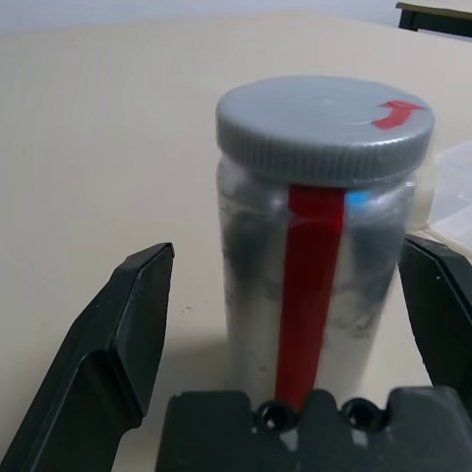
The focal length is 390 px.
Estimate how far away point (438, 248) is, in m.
0.103
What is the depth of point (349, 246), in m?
0.086
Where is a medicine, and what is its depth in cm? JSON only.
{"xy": [324, 152], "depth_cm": 7.4}
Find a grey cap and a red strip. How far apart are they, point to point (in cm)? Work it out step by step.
Grey cap: at (311, 130), depth ≈ 7.7 cm
Red strip: at (313, 236), depth ≈ 8.3 cm
Gap in the image plane ≈ 2.1 cm
Depth gap = 8.3 − 7.7 = 0.6 cm
Total distance = √(gap in the image plane² + depth gap²) = √(2.1² + 0.6²) = 2.2 cm
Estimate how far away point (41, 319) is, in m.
0.178
